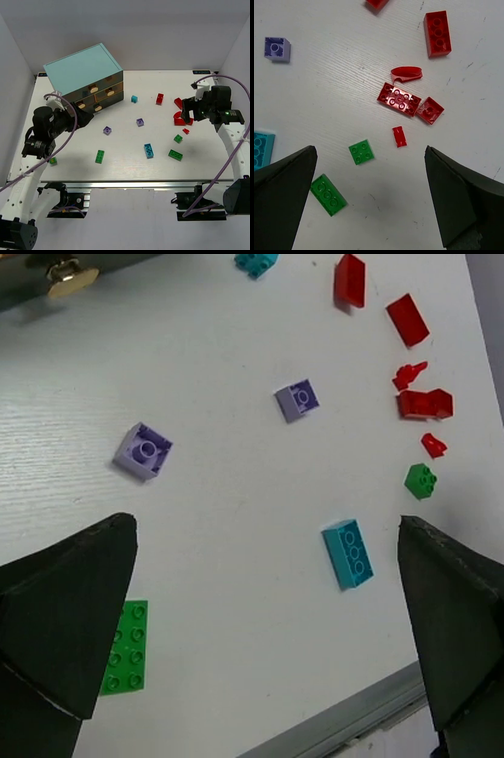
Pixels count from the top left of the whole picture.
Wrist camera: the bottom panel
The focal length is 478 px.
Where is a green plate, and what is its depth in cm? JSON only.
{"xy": [125, 646], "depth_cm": 34.4}
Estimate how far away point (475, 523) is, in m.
0.683
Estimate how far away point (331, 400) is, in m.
0.539
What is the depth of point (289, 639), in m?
0.445
